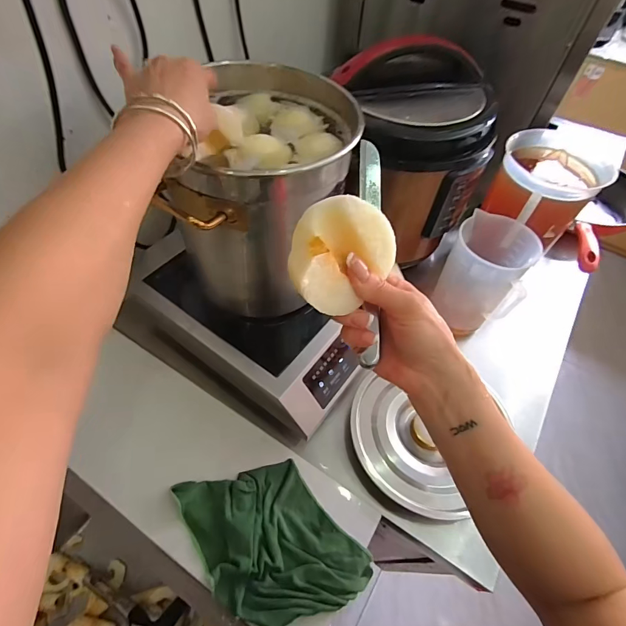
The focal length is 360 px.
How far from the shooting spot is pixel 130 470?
52.2 centimetres

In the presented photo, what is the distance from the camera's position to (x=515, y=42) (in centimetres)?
71.0

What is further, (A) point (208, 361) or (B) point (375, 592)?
(B) point (375, 592)

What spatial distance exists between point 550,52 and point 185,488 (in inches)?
38.13

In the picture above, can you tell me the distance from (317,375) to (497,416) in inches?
12.27

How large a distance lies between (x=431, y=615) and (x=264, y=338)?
3.480ft

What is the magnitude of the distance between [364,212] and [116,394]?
505 mm

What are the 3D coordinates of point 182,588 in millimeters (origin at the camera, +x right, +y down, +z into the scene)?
(-171, 360, 441)

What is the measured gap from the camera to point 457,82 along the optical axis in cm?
67.1

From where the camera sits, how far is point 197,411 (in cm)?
60.2

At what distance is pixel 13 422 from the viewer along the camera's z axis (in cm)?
14.5

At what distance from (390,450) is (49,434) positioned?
49.4 cm

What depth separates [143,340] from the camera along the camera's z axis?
0.592m

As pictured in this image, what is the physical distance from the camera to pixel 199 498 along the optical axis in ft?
1.611

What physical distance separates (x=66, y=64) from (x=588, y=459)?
1.764 meters

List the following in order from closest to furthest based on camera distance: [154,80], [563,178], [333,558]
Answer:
[154,80] → [333,558] → [563,178]

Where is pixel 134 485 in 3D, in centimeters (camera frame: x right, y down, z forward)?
(-26.6, 25.8, 51.1)

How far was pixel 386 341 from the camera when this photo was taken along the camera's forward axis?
0.920 ft

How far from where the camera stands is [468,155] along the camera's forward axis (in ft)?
2.087

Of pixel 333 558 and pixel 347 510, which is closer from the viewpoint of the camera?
pixel 333 558

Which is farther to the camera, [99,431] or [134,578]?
[134,578]

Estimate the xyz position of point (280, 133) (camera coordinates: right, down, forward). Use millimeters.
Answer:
(-44, -232, 482)

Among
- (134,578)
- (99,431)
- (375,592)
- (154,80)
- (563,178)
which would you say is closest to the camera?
(154,80)
